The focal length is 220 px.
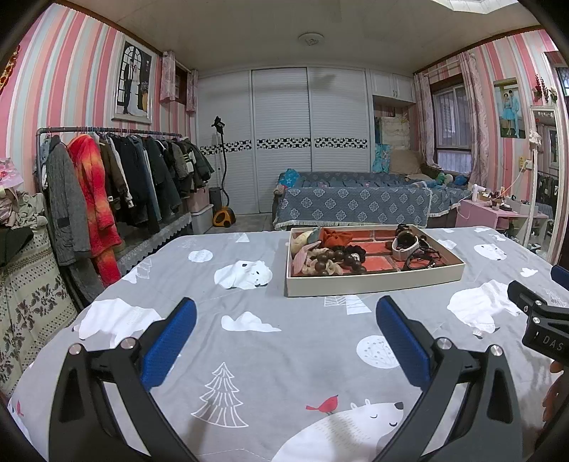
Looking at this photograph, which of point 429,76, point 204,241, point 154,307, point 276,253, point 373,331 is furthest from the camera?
point 429,76

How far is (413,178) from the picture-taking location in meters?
2.945

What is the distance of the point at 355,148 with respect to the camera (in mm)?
3364

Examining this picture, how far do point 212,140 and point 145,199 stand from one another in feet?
7.691

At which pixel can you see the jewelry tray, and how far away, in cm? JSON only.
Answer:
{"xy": [373, 280], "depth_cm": 31.6}

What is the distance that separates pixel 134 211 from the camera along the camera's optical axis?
1433 millimetres

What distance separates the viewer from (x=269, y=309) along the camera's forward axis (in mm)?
306

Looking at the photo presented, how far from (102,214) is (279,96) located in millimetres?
3239

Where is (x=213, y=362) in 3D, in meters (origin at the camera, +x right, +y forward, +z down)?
(-0.081, 0.210, 0.148)

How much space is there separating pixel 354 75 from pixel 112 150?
3688mm

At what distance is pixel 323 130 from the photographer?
3.292 m

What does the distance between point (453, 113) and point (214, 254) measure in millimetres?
3831

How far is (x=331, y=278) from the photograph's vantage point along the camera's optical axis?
318mm

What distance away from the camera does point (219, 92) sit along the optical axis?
306.5cm

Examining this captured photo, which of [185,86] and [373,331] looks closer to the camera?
[373,331]

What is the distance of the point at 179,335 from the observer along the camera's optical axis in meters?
0.080

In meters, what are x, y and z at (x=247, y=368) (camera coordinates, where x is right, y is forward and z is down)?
(-0.041, 0.204, 0.148)

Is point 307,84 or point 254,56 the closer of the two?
point 254,56
